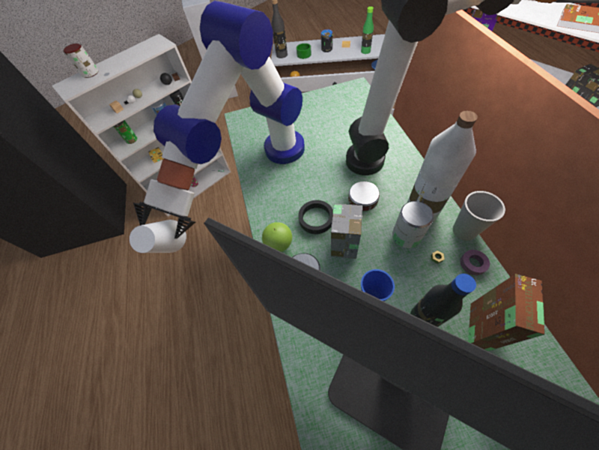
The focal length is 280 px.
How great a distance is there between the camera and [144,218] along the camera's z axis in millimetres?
671

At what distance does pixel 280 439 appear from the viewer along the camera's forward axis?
4.063ft

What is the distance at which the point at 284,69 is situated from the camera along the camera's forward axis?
6.282 ft

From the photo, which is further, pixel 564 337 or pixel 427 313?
pixel 564 337

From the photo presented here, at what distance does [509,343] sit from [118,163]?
2588 mm

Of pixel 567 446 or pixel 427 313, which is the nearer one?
pixel 567 446

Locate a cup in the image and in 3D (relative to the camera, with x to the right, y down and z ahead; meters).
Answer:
(377, 284), at (0.180, 0.137, 0.654)

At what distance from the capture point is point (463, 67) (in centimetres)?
85.6

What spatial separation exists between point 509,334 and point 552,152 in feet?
1.53

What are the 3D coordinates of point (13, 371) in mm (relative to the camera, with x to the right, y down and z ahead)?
(-1501, 767, 1489)

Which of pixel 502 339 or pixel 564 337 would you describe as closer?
pixel 502 339

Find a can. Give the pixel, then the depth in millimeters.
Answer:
[412, 224], 643 millimeters

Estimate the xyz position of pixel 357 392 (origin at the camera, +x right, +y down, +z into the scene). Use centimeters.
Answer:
(11.7, 33.6, 57.0)

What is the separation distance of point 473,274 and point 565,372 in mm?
237

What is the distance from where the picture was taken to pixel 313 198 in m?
0.84

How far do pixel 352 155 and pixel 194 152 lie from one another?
46.4cm

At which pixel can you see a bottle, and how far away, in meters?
(445, 164), 0.576 meters

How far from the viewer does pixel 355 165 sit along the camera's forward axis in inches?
33.39

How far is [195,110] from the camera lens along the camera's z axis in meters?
0.61

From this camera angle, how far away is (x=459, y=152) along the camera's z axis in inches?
21.81
